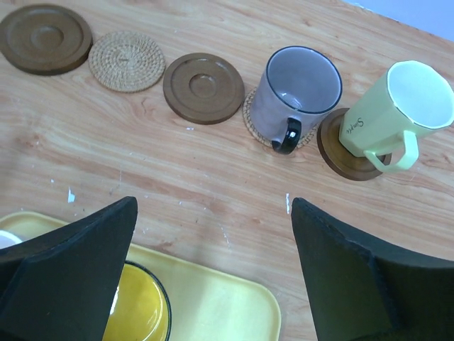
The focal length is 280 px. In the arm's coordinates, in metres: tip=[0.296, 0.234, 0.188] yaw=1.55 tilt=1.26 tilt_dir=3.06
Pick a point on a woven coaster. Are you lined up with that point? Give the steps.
Woven coaster: at (126, 62)
Going straight down, the gripper lands at: (190, 245)
Error right in the picture ≈ -0.098 m
Error up in the picture ≈ 0.234 m
Picture right, in the arm's axes = (cos(yaw), sin(yaw)) = (cos(1.55), sin(1.55)) = (0.021, 1.000)
Picture up, in the arm's axes = (-sin(yaw), cos(yaw)) = (-1.000, 0.021)
Move = error right * picture right + error up * picture up = -0.098 * (0.021, 1.000) + 0.234 * (-1.000, 0.021) = (-0.236, -0.093) m
Target = tip + move = (0.296, 0.234) + (-0.236, -0.093) = (0.060, 0.141) m
Length of the move = sqrt((-0.236)^2 + (-0.093)^2) = 0.254 m
Lined up (within 0.02 m)? 0.254 >= 0.02, so no
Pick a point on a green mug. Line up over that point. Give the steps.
Green mug: at (407, 106)
Going straight down, the gripper lands at: (190, 245)
Error right in the picture ≈ 0.218 m
Error up in the picture ≈ 0.136 m
Picture right, in the arm's axes = (cos(yaw), sin(yaw)) = (cos(1.55), sin(1.55)) = (0.021, 1.000)
Picture up, in the arm's axes = (-sin(yaw), cos(yaw)) = (-1.000, 0.021)
Move = error right * picture right + error up * picture up = 0.218 * (0.021, 1.000) + 0.136 * (-1.000, 0.021) = (-0.131, 0.221) m
Target = tip + move = (0.296, 0.234) + (-0.131, 0.221) = (0.165, 0.455) m
Length of the move = sqrt((-0.131)^2 + 0.221^2) = 0.257 m
Already lined up (within 0.02 m)? 0.257 >= 0.02, so no
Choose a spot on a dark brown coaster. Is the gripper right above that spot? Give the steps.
Dark brown coaster: at (355, 168)
Going straight down, the gripper lands at: (190, 245)
Error right in the picture ≈ 0.216 m
Error up in the picture ≈ 0.103 m
Picture right, in the arm's axes = (cos(yaw), sin(yaw)) = (cos(1.55), sin(1.55)) = (0.021, 1.000)
Picture up, in the arm's axes = (-sin(yaw), cos(yaw)) = (-1.000, 0.021)
Move = error right * picture right + error up * picture up = 0.216 * (0.021, 1.000) + 0.103 * (-1.000, 0.021) = (-0.098, 0.218) m
Target = tip + move = (0.296, 0.234) + (-0.098, 0.218) = (0.198, 0.452) m
Length of the move = sqrt((-0.098)^2 + 0.218^2) = 0.239 m
Lined up (within 0.02 m)? 0.239 >= 0.02, so no
